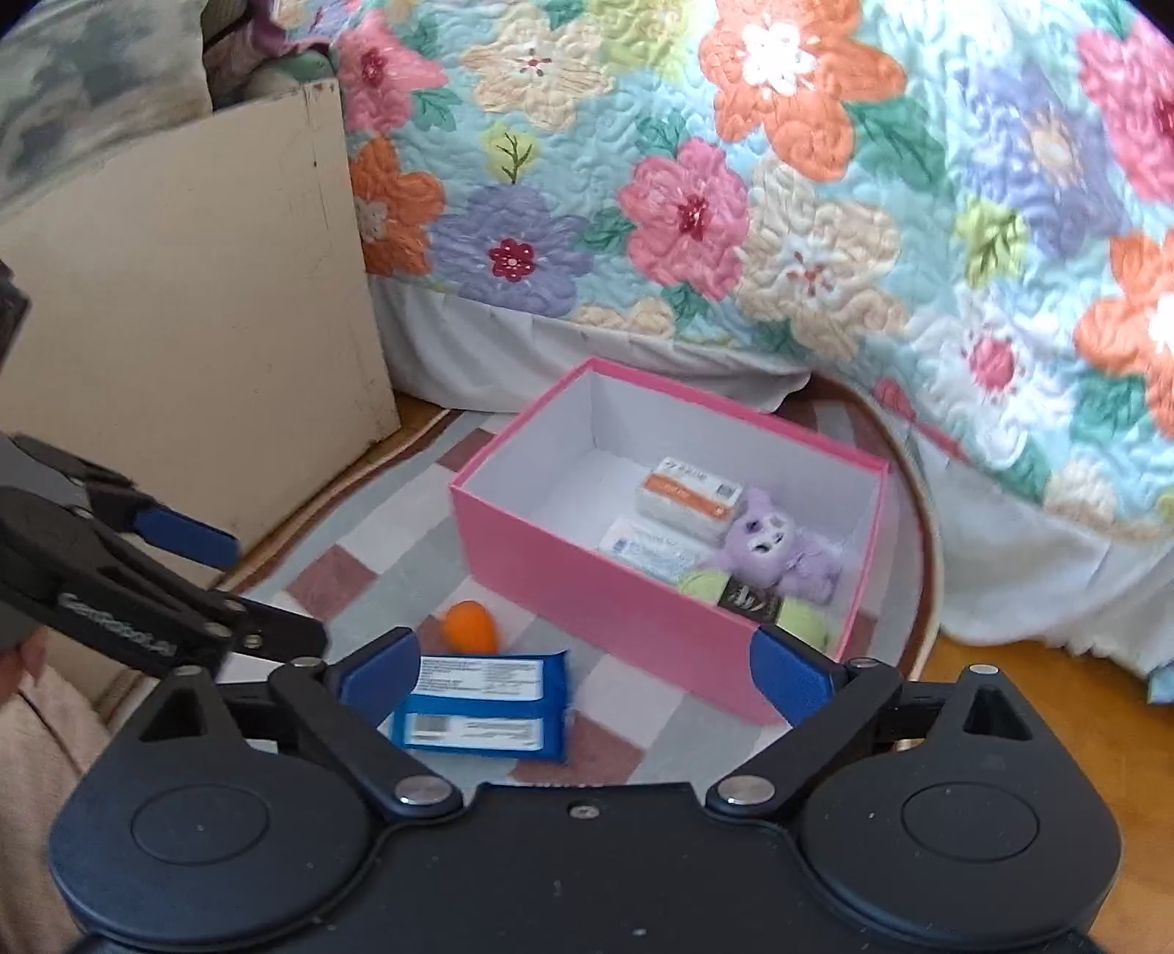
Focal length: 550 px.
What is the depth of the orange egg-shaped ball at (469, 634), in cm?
40.7
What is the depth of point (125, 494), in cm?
17.1
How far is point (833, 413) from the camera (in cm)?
49.0
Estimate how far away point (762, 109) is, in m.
0.303
